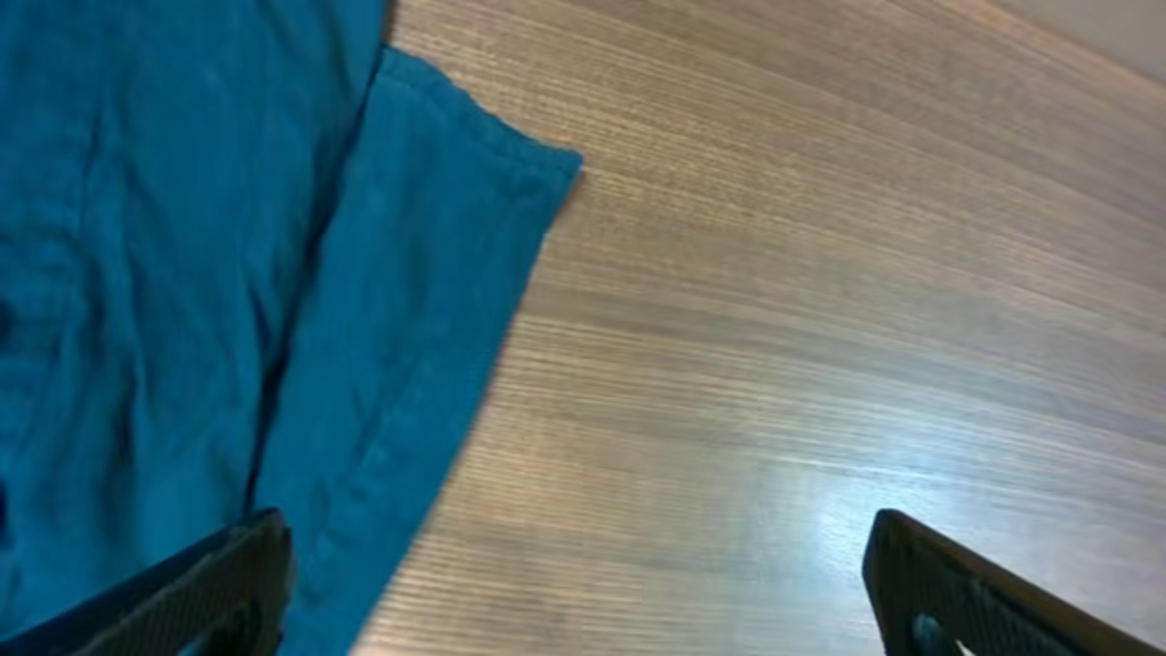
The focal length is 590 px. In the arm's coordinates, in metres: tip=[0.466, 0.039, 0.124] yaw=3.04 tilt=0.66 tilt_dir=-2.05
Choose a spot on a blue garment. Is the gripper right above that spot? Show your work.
Blue garment: at (277, 210)
Going straight down, the gripper lands at: (482, 470)
Error right in the picture ~ -0.073 m
Error up in the picture ~ 0.086 m
Picture right, in the arm's axes = (cos(yaw), sin(yaw)) = (cos(3.04), sin(3.04)) = (-0.995, 0.101)
Picture up, in the arm's axes = (-sin(yaw), cos(yaw)) = (-0.101, -0.995)
Move = error right * picture right + error up * picture up = -0.073 * (-0.995, 0.101) + 0.086 * (-0.101, -0.995) = (0.064, -0.093) m
New position = tip + move = (0.466, 0.039) + (0.064, -0.093) = (0.530, -0.054) m
Distance to move = sqrt(0.064**2 + (-0.093)**2) = 0.113 m
Lined up (within 0.02 m)? 0.113 >= 0.02, so no
